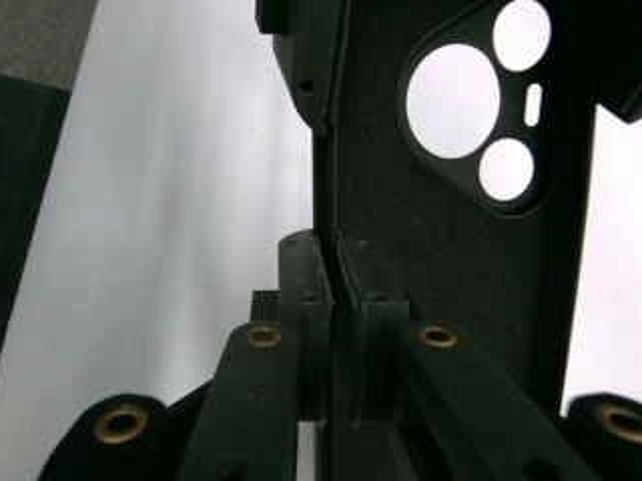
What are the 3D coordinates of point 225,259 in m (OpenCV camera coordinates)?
(-0.041, 0.008, 0.185)

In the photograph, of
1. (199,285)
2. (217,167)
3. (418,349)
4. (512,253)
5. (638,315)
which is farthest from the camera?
(638,315)

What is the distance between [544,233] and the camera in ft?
0.372

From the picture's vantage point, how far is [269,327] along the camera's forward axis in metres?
0.072

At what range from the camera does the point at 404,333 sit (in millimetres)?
72

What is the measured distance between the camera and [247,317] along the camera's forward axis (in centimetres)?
18.1

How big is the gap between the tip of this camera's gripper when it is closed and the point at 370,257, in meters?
0.026

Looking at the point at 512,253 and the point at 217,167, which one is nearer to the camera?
the point at 512,253

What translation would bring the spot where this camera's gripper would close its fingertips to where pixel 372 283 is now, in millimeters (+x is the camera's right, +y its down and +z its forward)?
(9, -1, -33)

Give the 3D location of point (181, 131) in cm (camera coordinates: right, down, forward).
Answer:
(-6.4, -5.0, 19.5)

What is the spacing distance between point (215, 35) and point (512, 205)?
0.180 metres

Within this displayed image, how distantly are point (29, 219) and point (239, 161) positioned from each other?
0.547 feet

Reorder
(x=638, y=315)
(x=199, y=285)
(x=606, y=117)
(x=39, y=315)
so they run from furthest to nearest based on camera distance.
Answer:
1. (x=606, y=117)
2. (x=638, y=315)
3. (x=199, y=285)
4. (x=39, y=315)

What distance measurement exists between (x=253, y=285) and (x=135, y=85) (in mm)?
106

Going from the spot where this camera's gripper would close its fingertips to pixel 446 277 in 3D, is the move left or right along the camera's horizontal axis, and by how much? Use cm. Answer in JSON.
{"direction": "right", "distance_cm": 3.1}

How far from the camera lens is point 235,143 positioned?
20.7cm

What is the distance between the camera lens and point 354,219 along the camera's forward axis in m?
0.102

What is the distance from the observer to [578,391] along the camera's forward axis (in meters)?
0.261

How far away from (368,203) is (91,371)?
0.116m

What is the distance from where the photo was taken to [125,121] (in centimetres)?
18.4

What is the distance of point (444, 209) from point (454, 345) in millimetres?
44

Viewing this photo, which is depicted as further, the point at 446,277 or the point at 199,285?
the point at 199,285

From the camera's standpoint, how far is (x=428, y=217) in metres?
0.105

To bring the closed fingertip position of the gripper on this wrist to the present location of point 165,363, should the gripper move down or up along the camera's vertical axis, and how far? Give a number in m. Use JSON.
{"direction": "down", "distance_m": 0.038}

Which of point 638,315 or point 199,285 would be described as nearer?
point 199,285

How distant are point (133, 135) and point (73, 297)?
7.4 centimetres

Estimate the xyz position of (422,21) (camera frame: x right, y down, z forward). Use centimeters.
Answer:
(2.2, -4.8, 9.7)
